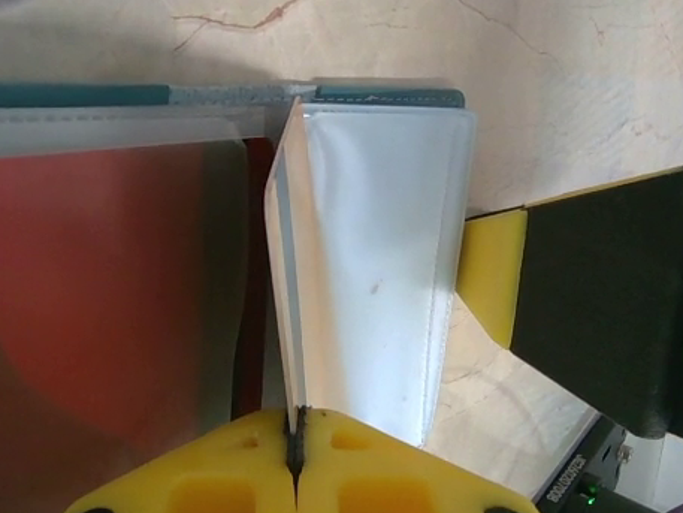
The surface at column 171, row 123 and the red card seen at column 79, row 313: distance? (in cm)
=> ~3.4 centimeters
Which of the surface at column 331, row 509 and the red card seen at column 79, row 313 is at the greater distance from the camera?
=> the red card seen at column 79, row 313
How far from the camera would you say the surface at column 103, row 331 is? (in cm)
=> ~9.2 centimeters
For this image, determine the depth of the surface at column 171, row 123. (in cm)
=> ~9.4 centimeters
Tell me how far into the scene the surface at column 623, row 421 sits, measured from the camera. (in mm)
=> ~136 millimeters
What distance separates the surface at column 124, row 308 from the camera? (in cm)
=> ~9.4 centimeters
